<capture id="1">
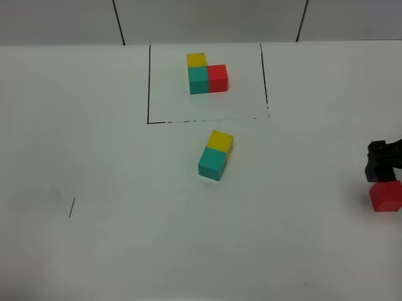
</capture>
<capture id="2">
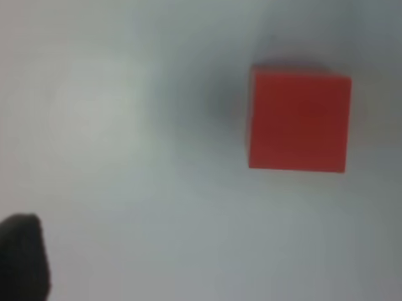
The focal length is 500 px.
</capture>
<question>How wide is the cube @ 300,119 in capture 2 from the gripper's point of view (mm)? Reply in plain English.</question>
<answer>The cube @ 300,119 in capture 2 has a width of 39mm.</answer>
